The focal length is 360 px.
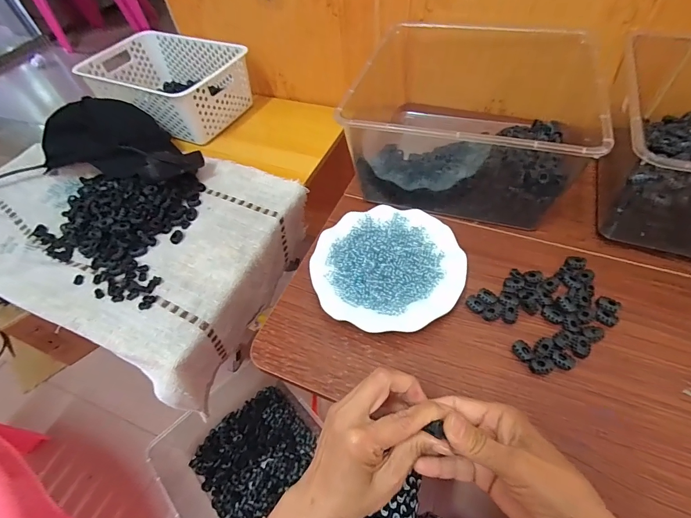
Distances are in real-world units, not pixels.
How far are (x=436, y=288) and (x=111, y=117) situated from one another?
63.9cm

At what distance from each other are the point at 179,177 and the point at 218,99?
0.182 metres

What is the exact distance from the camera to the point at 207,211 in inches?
23.05

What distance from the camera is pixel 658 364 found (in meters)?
0.364

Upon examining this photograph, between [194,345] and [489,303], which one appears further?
[194,345]

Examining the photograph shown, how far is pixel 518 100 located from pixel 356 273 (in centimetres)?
45.5

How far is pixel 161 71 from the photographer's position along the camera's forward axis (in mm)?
819

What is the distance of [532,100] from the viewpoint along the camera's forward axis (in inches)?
23.87

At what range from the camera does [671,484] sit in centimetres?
30.9

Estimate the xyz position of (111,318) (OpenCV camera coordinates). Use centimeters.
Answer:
(-31.1, 7.9, 47.3)

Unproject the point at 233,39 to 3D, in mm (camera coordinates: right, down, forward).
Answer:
(-227, -443, 717)

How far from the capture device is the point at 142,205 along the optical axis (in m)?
0.554

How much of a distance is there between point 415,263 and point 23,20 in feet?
8.938

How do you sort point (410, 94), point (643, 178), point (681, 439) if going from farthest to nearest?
point (410, 94) → point (643, 178) → point (681, 439)

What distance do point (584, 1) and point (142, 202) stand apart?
0.704 m

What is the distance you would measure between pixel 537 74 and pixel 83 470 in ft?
3.990

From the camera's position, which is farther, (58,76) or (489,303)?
(58,76)

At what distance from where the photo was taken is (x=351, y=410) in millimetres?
268

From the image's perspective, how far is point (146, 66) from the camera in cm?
79.6

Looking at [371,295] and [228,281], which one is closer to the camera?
[371,295]

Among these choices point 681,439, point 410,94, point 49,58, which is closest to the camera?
point 681,439

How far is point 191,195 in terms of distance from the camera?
59.8 cm

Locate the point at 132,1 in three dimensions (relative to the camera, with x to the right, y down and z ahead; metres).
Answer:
(-1.209, -1.464, 2.020)
